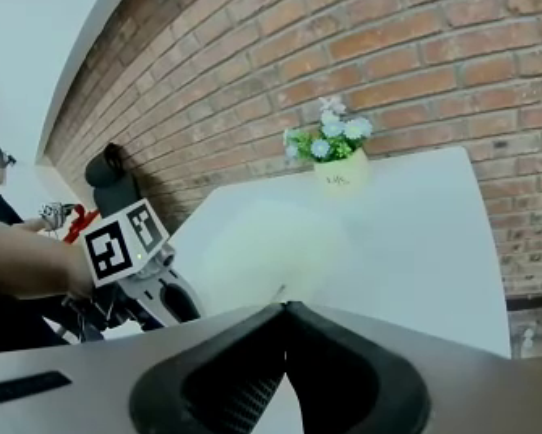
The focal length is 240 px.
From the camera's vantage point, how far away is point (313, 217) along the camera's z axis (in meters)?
0.524

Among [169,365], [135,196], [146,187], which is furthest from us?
[146,187]

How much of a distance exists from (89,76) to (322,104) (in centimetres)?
102.5

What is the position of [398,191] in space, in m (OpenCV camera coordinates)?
(0.253, -0.045, 0.448)

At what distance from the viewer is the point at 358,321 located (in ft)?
0.309

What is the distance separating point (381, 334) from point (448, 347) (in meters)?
0.024

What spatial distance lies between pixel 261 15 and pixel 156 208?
45.35 inches

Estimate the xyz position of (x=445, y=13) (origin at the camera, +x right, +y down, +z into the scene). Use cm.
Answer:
(31.7, -35.9, 29.0)

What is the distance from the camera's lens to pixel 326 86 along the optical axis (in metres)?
0.499

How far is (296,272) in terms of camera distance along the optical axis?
0.430 metres

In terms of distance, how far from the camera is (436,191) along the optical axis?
39.6 centimetres

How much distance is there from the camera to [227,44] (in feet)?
1.709

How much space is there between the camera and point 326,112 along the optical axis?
45.8 cm

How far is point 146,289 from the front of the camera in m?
0.274

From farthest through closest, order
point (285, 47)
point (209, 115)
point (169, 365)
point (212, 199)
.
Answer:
1. point (212, 199)
2. point (209, 115)
3. point (285, 47)
4. point (169, 365)

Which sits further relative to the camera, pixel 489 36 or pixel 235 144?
pixel 235 144

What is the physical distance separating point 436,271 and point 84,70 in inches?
53.68

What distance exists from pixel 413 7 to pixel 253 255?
59.0cm

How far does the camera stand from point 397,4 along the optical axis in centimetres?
31.8

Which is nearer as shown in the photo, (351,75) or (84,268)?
(84,268)

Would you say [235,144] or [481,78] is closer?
[481,78]

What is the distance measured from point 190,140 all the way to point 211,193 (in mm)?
213

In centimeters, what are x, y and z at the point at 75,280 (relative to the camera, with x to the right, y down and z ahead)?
(-22.6, 8.0, 24.7)
